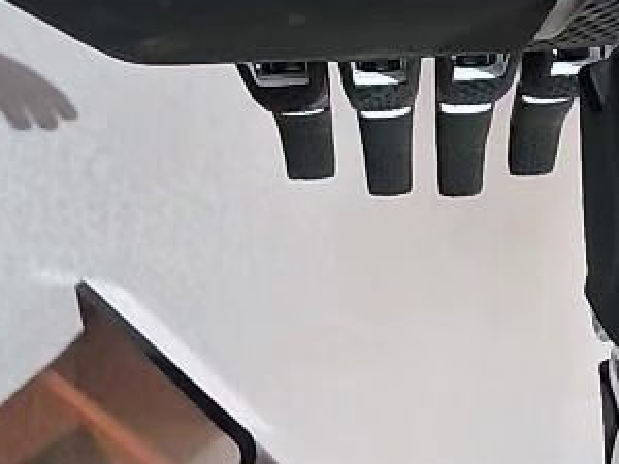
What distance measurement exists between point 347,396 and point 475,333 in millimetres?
269

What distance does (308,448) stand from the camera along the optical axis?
82.4cm

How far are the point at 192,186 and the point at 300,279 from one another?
0.578 feet

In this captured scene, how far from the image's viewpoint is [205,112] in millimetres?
647

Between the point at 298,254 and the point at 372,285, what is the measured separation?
0.134 metres

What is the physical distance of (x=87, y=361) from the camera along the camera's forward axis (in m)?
0.622

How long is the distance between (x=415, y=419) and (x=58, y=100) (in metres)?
0.648

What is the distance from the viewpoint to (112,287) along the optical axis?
2.049ft

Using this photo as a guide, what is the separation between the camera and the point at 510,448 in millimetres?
1166

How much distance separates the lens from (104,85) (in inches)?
22.98

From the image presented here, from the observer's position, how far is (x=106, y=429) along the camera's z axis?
0.647 metres

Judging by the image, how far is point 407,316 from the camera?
2.941 ft

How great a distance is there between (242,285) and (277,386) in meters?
0.139

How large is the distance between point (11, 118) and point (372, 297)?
45.9cm

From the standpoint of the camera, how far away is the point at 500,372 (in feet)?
3.567

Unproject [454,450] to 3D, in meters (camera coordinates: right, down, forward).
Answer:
(0.234, 0.353, 1.042)

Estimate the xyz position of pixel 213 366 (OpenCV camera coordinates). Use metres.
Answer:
(-0.095, 0.139, 0.711)

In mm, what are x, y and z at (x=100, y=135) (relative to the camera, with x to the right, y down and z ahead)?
(-169, -80, 590)
